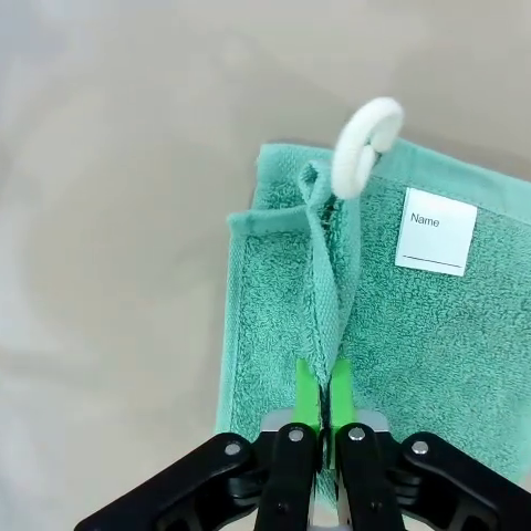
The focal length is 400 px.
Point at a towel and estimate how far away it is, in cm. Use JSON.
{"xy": [457, 333], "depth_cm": 16.4}
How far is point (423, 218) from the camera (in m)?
0.166
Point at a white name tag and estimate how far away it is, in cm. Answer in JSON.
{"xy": [437, 231], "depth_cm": 16.5}
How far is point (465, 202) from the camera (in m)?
0.164
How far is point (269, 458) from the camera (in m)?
0.099
